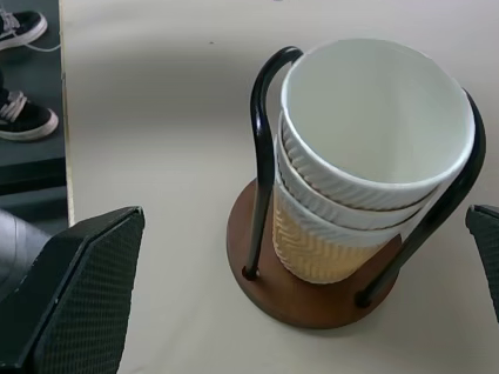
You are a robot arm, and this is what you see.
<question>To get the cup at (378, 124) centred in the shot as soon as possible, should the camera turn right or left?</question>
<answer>Right</answer>
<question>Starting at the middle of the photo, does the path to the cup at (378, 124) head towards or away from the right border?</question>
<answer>Towards</answer>
